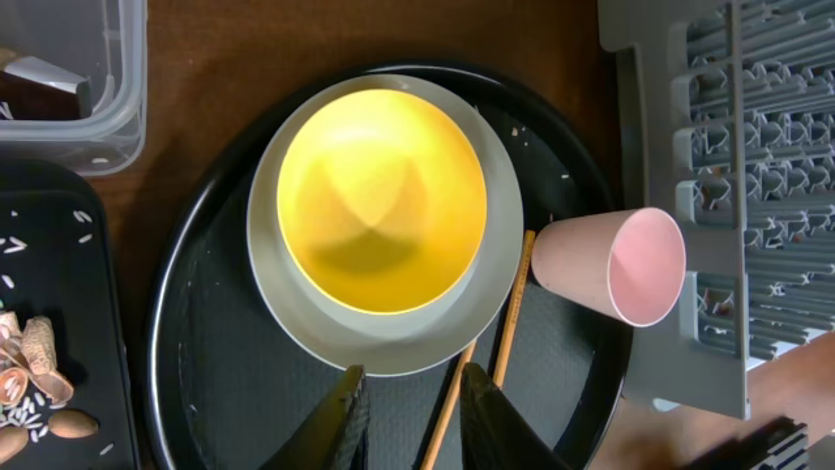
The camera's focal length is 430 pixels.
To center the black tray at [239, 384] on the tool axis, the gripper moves 10.2 cm to the left and 11.1 cm down.
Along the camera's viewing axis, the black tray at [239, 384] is 24.3 cm out.
